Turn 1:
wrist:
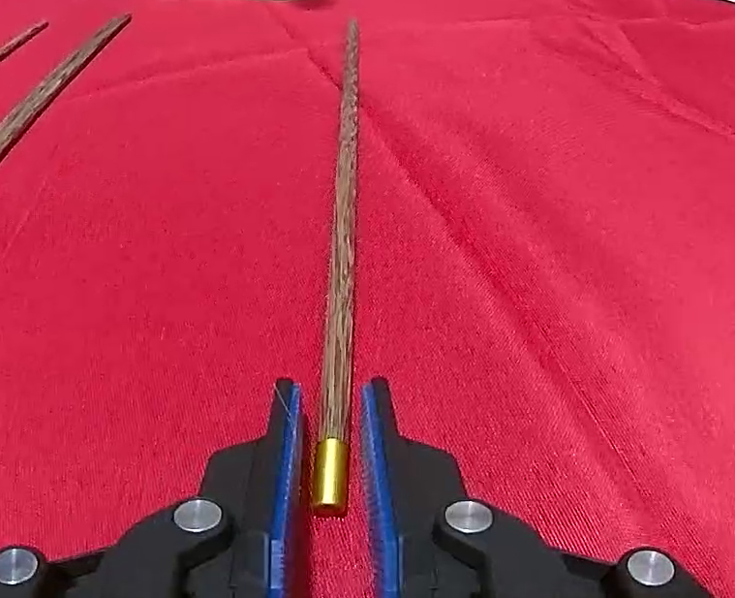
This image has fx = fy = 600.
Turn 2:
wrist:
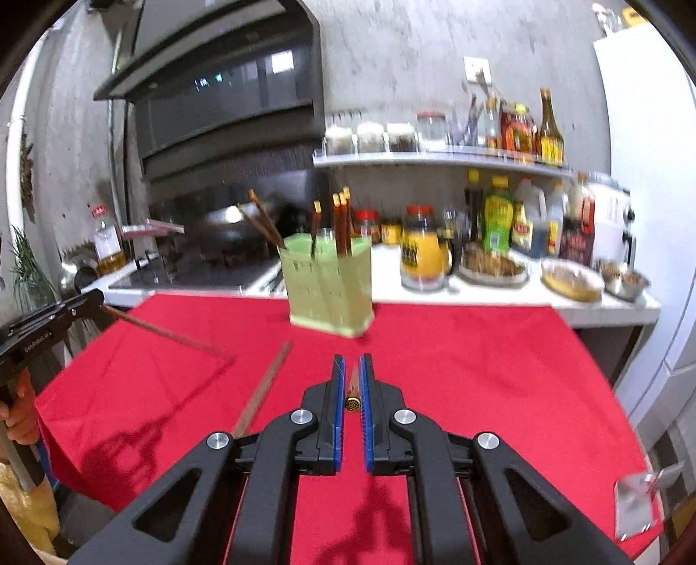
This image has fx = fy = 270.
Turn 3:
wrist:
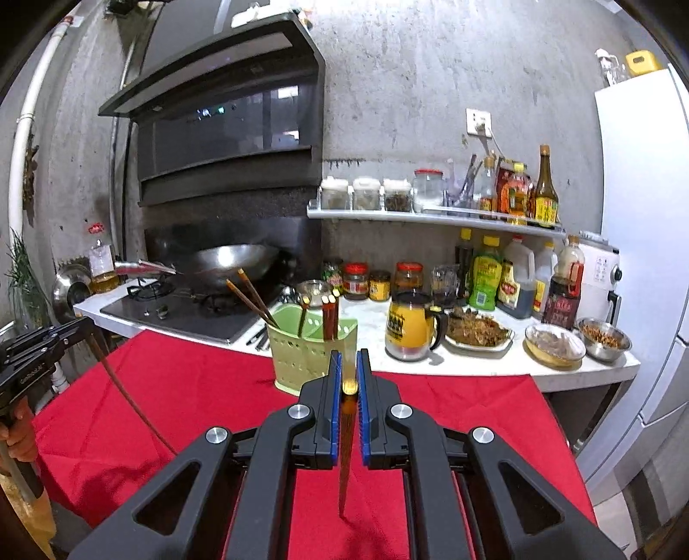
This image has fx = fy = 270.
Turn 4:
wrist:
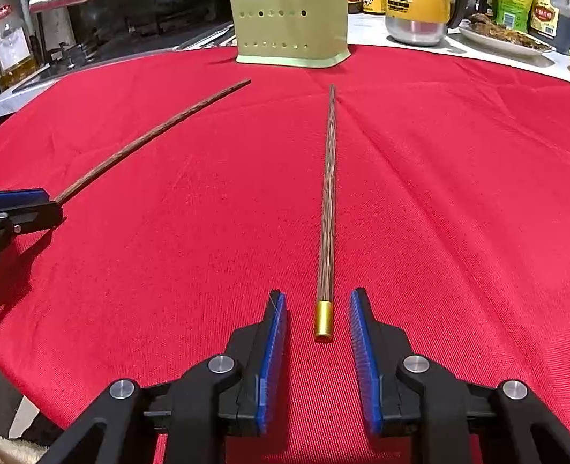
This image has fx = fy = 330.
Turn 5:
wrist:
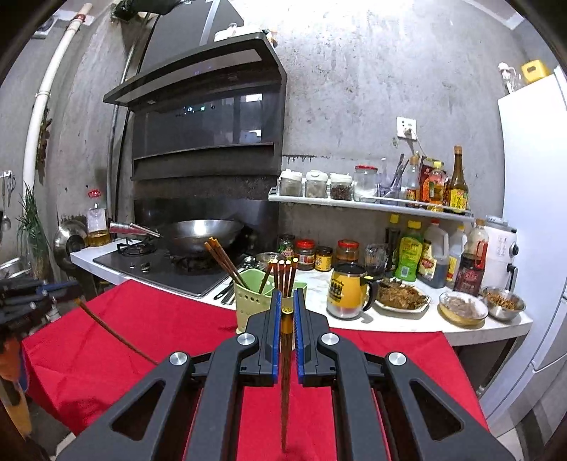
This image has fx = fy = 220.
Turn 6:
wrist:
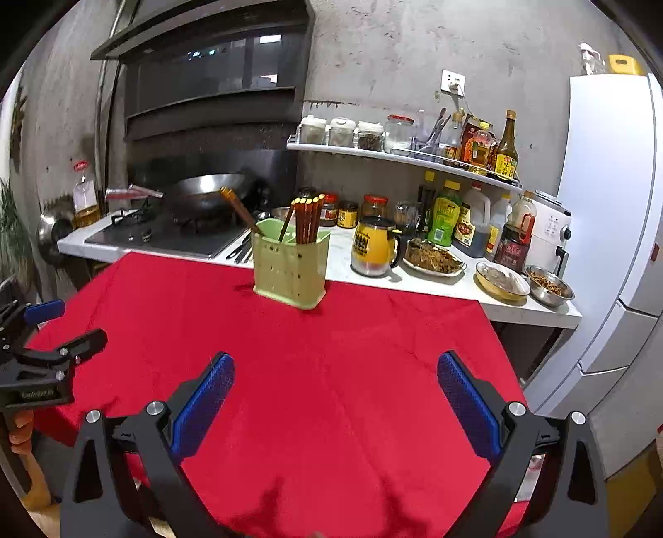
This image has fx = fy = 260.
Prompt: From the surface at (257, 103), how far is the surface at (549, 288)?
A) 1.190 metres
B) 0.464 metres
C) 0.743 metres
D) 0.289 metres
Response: A

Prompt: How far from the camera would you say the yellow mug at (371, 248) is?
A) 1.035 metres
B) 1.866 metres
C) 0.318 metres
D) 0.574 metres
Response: D

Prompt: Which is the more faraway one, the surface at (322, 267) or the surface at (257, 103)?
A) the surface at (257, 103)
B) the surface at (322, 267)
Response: A

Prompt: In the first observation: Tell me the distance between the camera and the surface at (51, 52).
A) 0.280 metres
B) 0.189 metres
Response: A

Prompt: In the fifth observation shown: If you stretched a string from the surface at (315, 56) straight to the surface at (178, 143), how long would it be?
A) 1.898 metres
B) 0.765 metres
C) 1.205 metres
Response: B

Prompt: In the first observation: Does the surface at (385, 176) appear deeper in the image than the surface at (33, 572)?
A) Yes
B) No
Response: A

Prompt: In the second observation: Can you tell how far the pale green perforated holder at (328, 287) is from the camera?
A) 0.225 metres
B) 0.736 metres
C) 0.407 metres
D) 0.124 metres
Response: C

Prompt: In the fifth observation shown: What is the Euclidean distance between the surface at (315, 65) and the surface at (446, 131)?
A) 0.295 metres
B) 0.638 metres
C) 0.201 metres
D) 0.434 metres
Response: B

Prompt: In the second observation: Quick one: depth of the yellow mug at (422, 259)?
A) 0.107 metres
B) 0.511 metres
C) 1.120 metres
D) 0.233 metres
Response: B

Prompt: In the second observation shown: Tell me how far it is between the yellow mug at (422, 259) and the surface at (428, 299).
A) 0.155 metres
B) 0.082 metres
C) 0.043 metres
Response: B

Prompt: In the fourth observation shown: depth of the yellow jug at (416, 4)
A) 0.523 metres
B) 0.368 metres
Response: B

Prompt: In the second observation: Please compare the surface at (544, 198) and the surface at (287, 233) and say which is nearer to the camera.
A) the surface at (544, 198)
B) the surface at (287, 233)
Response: A

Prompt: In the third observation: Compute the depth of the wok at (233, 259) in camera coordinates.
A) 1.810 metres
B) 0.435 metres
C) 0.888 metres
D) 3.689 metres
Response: C

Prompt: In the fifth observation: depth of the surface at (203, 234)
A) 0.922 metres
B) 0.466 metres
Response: A

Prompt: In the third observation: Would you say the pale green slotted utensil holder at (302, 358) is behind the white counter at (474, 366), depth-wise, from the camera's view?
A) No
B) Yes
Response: A

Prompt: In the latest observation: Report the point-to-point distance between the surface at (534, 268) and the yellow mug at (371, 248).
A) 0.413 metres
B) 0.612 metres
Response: B

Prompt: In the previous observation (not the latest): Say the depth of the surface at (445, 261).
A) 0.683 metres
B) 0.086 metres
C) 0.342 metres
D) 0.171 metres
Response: A

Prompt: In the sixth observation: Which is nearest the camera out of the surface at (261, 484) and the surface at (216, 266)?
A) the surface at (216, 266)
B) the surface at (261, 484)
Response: B

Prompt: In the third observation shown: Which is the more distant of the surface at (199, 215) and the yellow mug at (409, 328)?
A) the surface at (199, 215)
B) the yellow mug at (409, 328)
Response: A

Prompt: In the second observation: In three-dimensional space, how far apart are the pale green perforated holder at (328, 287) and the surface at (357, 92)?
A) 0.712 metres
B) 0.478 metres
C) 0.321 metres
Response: A

